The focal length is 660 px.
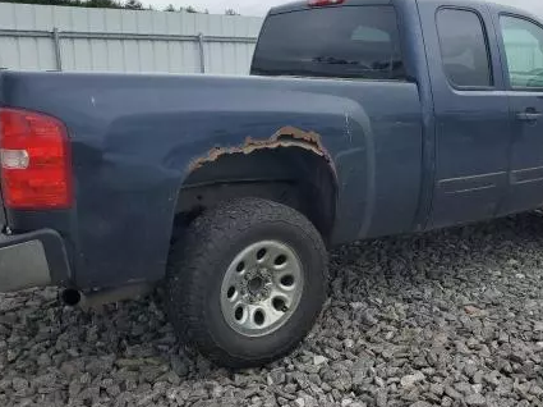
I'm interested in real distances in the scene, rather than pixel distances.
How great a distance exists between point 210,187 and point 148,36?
9706mm

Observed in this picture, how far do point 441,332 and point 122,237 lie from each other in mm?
1857

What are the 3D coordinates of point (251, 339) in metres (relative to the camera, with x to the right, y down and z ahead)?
(-0.09, 0.64, 3.10)

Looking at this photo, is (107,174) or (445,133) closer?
(107,174)

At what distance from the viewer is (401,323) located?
146 inches

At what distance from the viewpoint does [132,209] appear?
2.72 m

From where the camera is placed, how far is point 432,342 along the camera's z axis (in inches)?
136

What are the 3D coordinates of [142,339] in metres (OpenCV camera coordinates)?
(-0.68, 0.72, 3.54)

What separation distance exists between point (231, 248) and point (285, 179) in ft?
2.15

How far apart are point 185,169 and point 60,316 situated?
4.96 feet

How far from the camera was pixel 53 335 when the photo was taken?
11.8ft

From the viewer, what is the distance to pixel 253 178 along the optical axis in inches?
130

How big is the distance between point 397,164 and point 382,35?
2.67 ft

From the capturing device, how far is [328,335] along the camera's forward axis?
358 centimetres

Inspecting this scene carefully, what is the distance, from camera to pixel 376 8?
3.79 metres

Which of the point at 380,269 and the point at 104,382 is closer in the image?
the point at 104,382

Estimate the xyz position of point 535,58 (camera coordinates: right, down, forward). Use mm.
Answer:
(1816, -996, 4397)

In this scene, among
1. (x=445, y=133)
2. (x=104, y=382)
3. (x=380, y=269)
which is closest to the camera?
(x=104, y=382)

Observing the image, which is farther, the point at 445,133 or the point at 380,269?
the point at 380,269

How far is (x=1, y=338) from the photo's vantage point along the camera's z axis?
3.57 meters

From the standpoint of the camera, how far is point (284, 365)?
3264mm

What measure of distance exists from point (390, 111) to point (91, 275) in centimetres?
172

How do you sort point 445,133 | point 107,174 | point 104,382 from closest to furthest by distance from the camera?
point 107,174, point 104,382, point 445,133
